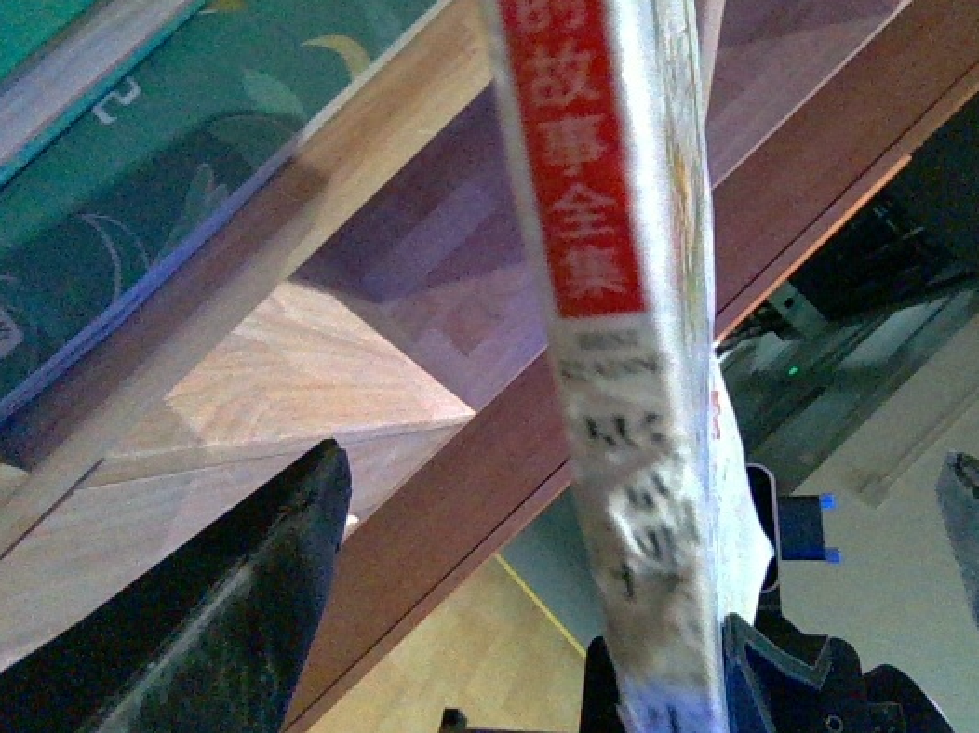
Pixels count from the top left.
How much more must the gripper move forward for its fingers to be level with the teal book at (140,181) (centimeters)?
14 cm
Sideways adjustment for the teal book at (140,181) (centimeters)?
left by 14 cm
